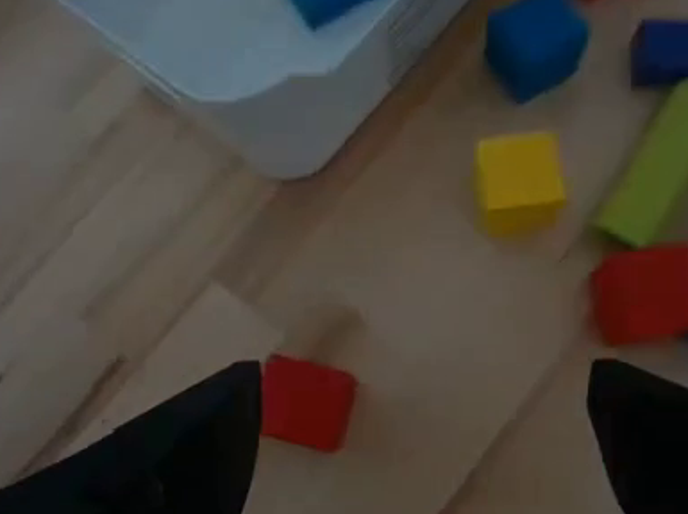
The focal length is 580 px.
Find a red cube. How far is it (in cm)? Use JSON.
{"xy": [308, 402], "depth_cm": 20.5}
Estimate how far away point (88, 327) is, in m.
0.254
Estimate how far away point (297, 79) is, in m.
0.191
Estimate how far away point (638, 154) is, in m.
0.229
